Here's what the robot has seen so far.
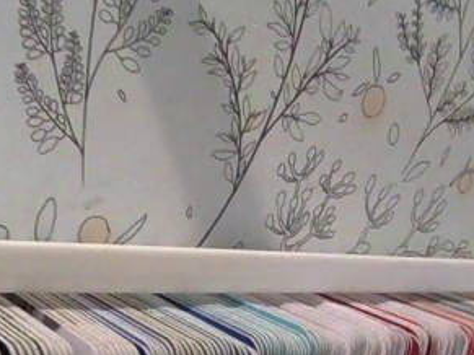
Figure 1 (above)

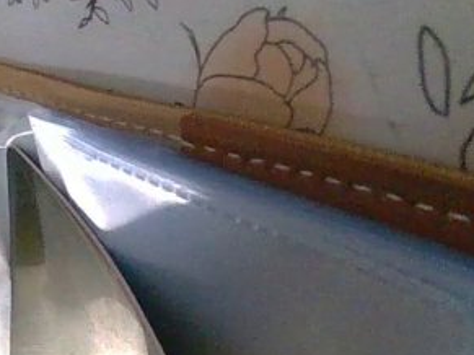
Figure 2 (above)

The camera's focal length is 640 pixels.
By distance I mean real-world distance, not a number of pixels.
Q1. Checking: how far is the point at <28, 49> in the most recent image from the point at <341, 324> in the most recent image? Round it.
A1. 6 centimetres.

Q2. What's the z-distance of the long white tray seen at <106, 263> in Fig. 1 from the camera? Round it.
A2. 10 centimetres.

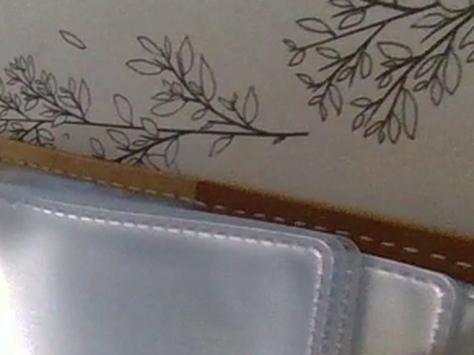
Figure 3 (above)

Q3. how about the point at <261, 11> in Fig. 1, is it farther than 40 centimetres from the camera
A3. No.

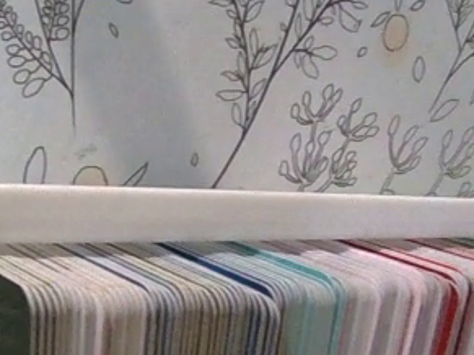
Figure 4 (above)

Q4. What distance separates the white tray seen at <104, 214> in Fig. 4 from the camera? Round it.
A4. 9 centimetres.

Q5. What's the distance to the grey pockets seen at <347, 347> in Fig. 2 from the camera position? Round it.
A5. 7 centimetres.

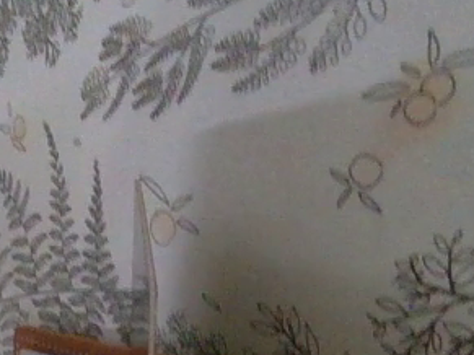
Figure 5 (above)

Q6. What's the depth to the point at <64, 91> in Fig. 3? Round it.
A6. 11 centimetres.

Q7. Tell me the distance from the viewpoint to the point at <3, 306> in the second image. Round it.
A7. 12 centimetres.

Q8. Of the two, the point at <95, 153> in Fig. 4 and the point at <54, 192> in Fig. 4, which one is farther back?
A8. The point at <95, 153> in Fig. 4.

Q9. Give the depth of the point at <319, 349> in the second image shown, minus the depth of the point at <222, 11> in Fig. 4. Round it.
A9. -7 centimetres.

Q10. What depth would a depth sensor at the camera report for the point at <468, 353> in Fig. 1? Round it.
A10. 14 centimetres.

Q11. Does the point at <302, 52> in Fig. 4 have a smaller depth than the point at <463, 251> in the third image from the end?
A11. No.

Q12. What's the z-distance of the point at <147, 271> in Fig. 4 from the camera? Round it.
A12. 8 centimetres.

